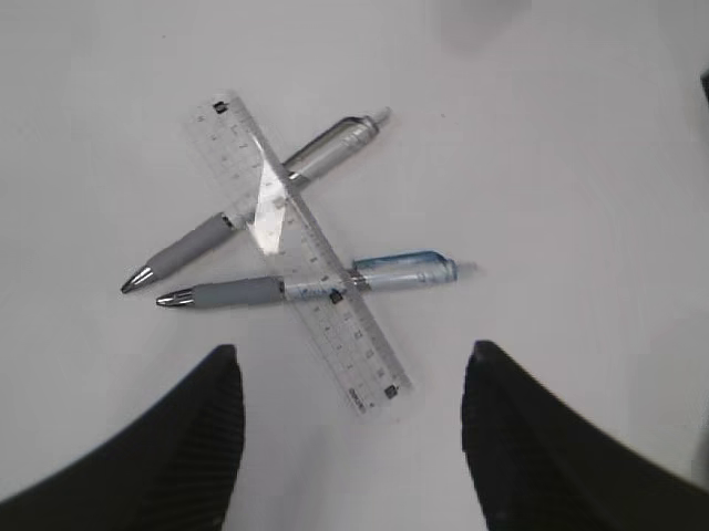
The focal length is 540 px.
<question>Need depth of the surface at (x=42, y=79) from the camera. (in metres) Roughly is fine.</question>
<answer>0.25 m</answer>
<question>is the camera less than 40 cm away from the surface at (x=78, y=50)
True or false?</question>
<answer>true</answer>
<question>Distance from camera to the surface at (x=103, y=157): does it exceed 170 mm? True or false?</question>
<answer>true</answer>
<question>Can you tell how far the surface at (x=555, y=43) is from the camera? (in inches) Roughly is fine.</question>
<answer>11 in</answer>
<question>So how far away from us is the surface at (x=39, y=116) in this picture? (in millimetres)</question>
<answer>249 mm</answer>
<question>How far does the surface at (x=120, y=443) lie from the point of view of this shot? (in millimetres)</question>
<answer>81 mm</answer>
